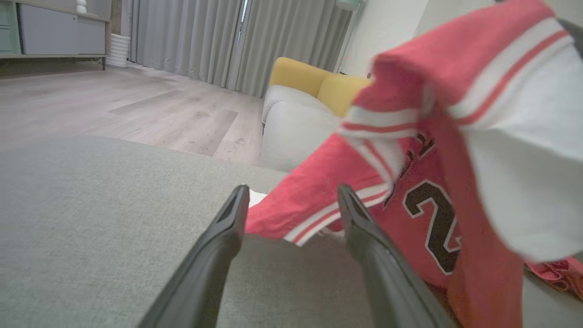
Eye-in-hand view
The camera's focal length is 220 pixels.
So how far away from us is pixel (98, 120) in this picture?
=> 1.22 m
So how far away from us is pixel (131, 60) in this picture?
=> 3.07 m
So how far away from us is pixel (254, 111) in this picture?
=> 2.52 m
